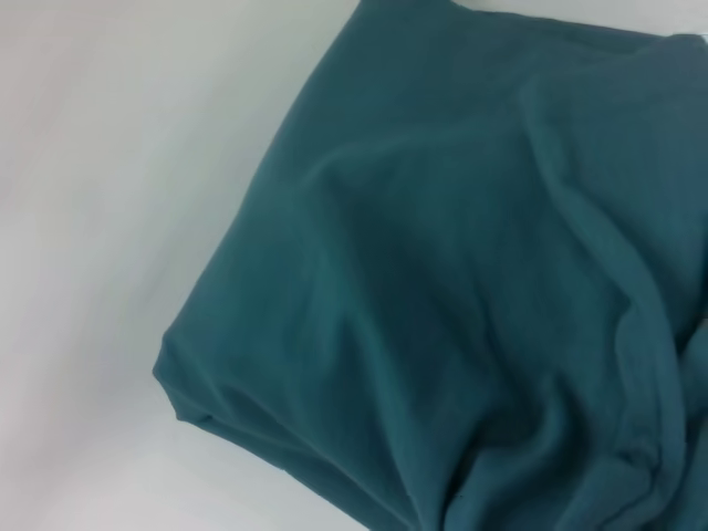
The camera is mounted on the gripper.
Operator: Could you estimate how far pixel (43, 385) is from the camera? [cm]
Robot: Around 36.0 centimeters.
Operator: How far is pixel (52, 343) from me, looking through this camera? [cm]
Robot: 36.8 centimeters from the camera.
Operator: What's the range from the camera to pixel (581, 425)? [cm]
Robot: Approximately 22.1 centimeters.
